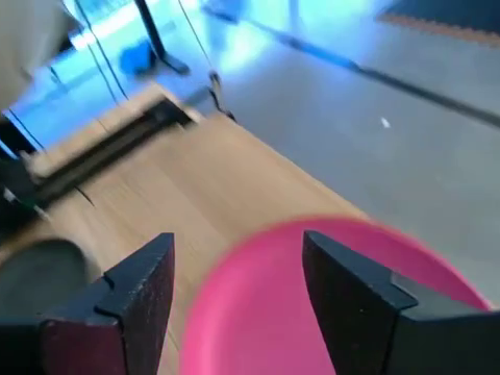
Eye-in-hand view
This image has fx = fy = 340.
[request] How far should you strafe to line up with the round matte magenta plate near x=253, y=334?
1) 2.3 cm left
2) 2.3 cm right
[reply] 2)
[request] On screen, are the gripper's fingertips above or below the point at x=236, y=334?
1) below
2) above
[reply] 2)
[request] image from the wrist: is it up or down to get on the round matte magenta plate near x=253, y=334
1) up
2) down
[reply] 2)
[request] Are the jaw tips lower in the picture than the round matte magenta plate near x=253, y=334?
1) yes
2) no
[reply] 2)
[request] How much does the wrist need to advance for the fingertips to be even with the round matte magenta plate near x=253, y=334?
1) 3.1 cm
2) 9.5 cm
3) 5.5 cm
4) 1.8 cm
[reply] 2)
